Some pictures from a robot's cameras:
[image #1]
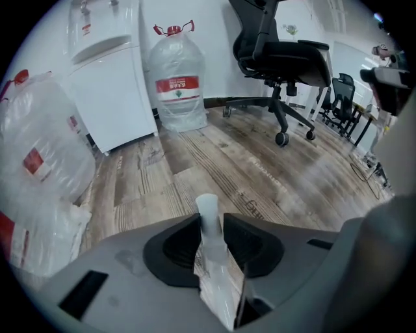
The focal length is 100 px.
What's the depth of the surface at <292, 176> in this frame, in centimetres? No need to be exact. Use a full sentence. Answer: The range from the camera to the surface at <292, 176> is 28 cm.
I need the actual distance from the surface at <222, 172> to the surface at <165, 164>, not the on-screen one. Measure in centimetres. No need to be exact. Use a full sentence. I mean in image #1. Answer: The surface at <222, 172> and the surface at <165, 164> are 19 cm apart.
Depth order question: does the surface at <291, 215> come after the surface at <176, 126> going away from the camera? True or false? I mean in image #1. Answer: False
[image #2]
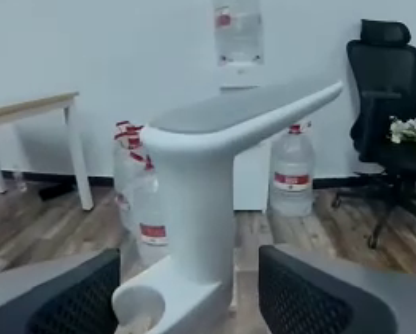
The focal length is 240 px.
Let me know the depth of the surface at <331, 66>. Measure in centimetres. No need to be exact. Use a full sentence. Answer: The surface at <331, 66> lies at roughly 132 cm from the camera.
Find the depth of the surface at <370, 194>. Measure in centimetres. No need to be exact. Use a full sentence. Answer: The distance from the camera to the surface at <370, 194> is 129 cm.
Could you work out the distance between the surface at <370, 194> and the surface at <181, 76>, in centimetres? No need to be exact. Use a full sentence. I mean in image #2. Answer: In the real scene, the surface at <370, 194> and the surface at <181, 76> are separated by 134 cm, point to point.
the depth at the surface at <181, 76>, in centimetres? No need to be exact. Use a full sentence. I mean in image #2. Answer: Seen from the camera, the surface at <181, 76> lies at a depth of 139 cm.
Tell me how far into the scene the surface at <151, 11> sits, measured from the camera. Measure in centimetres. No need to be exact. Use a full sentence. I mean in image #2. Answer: From where the picture was taken, the surface at <151, 11> is about 123 cm away.
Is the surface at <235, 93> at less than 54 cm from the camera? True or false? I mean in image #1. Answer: False
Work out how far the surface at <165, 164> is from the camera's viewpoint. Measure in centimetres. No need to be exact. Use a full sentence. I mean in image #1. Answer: The range from the camera to the surface at <165, 164> is 31 cm.
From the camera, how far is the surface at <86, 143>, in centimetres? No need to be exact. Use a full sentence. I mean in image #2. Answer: Judging by eye, the surface at <86, 143> is 159 cm from the camera.
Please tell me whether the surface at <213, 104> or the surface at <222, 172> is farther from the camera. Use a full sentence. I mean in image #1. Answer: Of the surface at <213, 104> and the surface at <222, 172>, the more remote from the camera is the surface at <213, 104>.
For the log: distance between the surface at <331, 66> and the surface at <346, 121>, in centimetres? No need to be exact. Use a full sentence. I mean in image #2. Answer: The distance separating the surface at <331, 66> and the surface at <346, 121> is roughly 38 cm.
